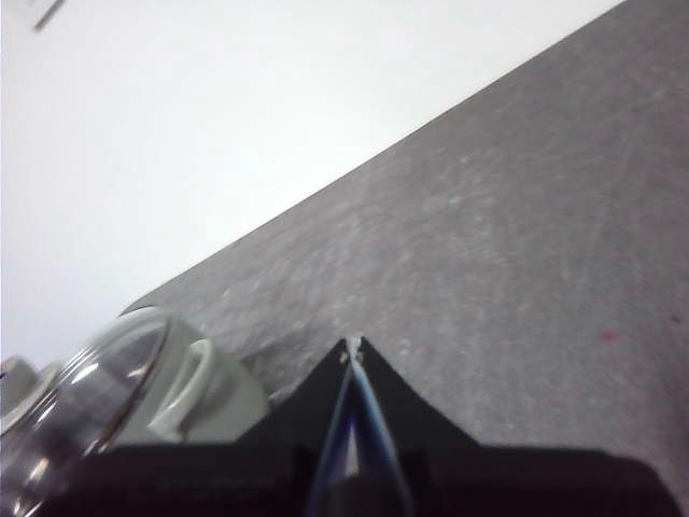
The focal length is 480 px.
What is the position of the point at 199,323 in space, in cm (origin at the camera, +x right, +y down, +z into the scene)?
(-23.5, 10.2, 74.3)

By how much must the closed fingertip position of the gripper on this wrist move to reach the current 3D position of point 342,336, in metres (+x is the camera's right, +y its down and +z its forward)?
(-0.010, 0.053, 0.345)

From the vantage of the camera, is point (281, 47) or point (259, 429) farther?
point (281, 47)

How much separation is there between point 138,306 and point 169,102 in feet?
1.53

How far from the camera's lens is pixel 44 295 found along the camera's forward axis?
1122mm

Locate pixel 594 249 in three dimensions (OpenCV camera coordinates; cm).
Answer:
(17.6, -0.6, 35.6)

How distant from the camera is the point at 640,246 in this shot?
33.1 centimetres

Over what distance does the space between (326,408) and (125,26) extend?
0.84 m

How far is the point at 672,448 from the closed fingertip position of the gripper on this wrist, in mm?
194

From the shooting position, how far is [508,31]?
2.264 feet

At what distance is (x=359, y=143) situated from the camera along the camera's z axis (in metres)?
0.82

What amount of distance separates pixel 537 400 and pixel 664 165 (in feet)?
0.71

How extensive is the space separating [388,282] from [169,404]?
24.5 centimetres

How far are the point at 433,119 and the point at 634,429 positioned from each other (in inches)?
23.85

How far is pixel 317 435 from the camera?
81 mm

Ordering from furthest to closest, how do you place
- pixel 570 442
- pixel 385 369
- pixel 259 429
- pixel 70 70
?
pixel 70 70 > pixel 570 442 > pixel 385 369 > pixel 259 429

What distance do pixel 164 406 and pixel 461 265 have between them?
0.883 feet

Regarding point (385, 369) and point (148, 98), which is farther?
point (148, 98)

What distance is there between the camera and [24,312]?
3.831 ft

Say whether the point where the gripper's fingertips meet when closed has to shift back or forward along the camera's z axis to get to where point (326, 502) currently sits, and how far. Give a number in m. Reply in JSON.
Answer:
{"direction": "back", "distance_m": 0.050}

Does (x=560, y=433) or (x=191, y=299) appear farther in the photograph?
(x=191, y=299)

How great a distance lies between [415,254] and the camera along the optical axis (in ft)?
1.66

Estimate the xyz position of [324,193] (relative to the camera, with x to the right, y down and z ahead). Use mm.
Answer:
(-49, -110, 836)

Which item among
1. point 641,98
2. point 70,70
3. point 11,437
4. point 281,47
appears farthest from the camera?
point 70,70

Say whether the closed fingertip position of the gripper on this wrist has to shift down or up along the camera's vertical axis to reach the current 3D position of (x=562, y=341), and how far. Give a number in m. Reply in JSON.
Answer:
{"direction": "down", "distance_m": 0.029}

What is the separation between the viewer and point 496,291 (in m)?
0.39

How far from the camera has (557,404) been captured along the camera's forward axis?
0.939 ft
